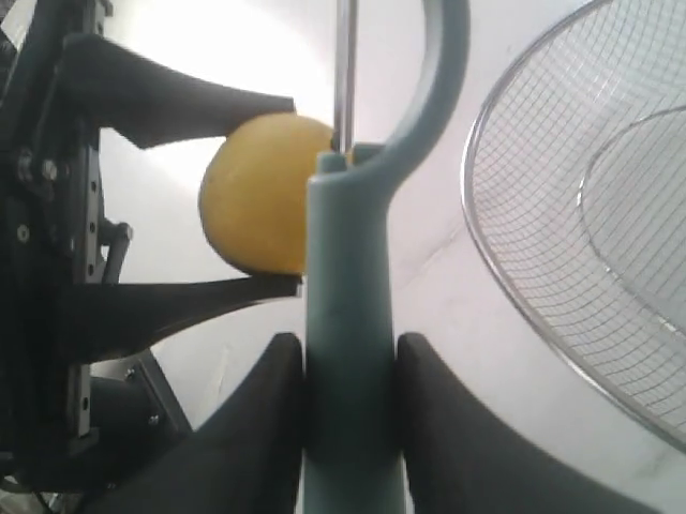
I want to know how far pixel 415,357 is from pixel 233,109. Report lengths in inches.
4.3 in
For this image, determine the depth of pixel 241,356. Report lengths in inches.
18.4 in
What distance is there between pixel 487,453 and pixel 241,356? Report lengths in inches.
16.5 in
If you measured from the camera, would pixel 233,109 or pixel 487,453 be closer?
pixel 487,453
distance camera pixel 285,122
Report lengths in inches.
6.6 in
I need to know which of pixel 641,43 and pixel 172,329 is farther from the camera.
pixel 641,43
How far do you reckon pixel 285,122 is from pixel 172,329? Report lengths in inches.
3.0 in
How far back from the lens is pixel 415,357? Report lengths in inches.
4.1 in
